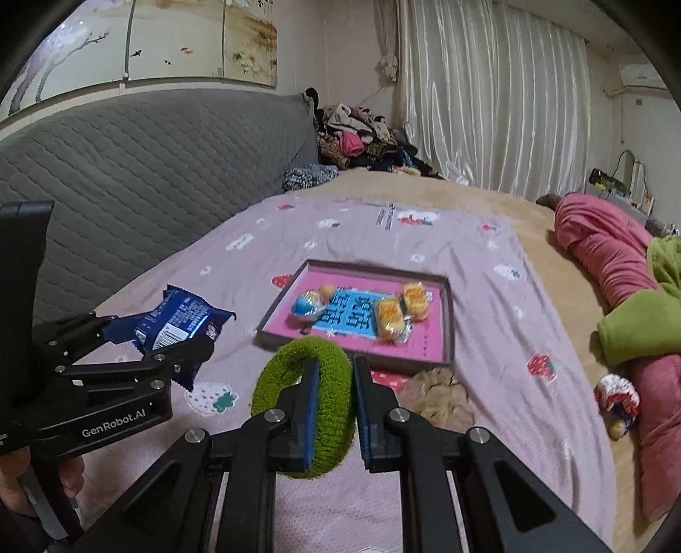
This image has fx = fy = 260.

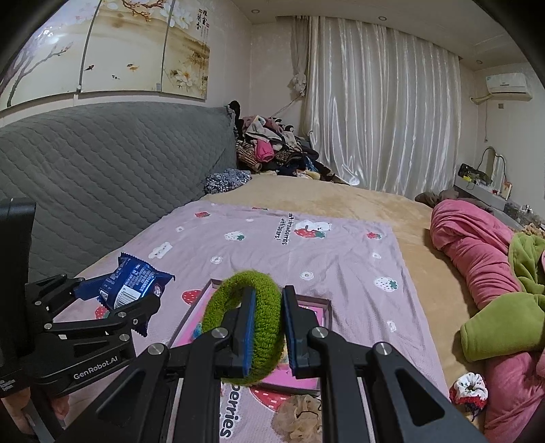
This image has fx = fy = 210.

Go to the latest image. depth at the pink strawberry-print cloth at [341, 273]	56.8 cm.
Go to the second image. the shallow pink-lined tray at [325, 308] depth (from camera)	46.2 cm.
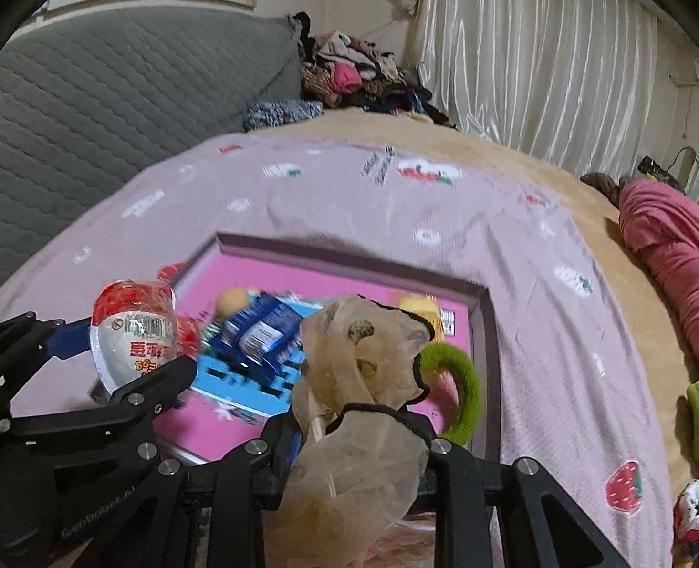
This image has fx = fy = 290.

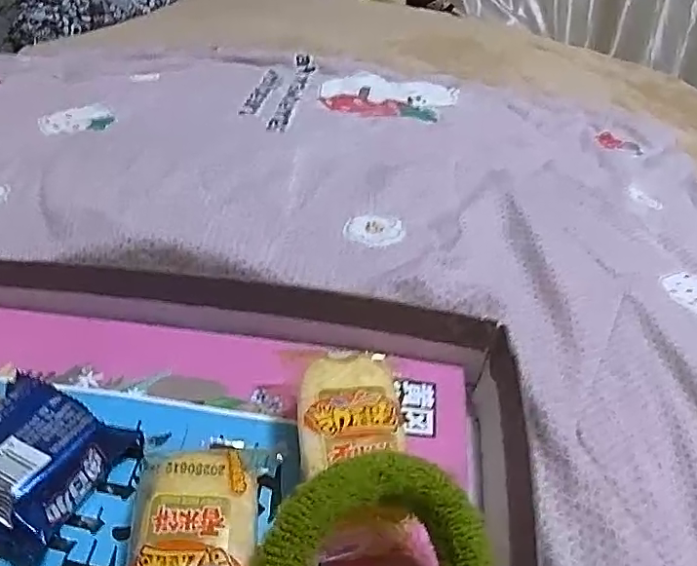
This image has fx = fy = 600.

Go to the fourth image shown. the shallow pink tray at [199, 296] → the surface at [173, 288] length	1.4 cm.
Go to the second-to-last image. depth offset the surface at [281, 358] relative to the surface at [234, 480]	15.6 cm.
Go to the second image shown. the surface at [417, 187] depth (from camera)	223.3 cm.
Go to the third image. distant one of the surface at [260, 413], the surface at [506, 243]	The surface at [506, 243].
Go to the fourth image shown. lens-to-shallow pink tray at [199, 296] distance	28.2 cm.
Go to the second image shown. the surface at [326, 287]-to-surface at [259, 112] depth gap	182.0 cm.
